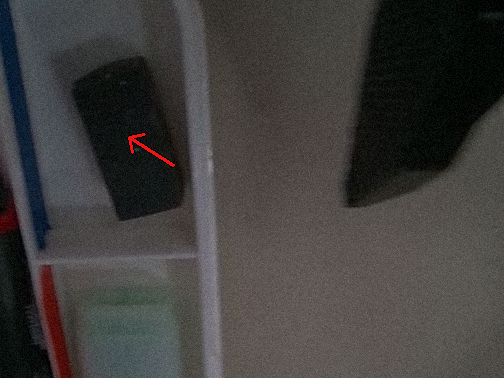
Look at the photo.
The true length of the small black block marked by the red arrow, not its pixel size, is 3 centimeters.
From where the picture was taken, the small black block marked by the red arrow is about 12 centimeters away.
